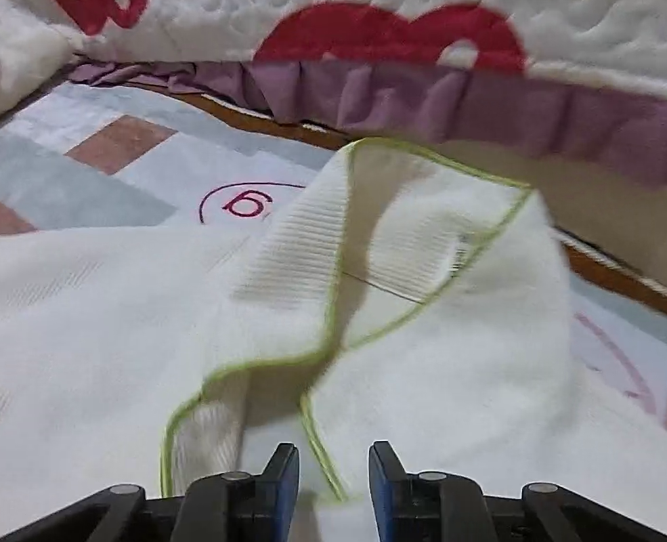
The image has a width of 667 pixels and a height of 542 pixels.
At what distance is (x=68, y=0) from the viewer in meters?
0.421

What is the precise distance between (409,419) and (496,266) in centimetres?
7.8

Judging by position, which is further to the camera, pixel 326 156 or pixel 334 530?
pixel 326 156

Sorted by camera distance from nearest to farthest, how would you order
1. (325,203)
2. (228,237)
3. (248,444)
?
(248,444), (325,203), (228,237)

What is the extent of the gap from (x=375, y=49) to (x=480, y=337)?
0.594 feet

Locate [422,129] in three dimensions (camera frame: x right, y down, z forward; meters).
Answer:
(0.053, -0.087, 0.297)

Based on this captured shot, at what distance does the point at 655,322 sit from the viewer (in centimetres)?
24.1

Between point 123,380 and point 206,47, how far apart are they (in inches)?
10.83

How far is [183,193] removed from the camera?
30.4 centimetres

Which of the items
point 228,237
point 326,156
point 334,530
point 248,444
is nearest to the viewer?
point 334,530

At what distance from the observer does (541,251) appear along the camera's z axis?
0.697 ft

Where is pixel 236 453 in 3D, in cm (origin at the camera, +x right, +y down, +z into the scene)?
(-3.6, 6.7, 17.6)

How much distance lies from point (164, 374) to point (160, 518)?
0.412ft

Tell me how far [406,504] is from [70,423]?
0.503 ft

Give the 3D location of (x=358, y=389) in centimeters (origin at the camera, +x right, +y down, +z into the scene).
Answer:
(1.0, 4.7, 19.8)

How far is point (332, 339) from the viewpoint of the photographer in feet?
0.694

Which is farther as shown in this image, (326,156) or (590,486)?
(326,156)

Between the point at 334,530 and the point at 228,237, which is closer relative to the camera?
the point at 334,530

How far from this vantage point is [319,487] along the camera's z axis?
0.165m

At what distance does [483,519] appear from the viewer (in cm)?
7.2

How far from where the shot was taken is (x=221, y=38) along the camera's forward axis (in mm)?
346

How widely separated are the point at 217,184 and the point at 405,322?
6.20 inches

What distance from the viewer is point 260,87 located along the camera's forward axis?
0.353 m
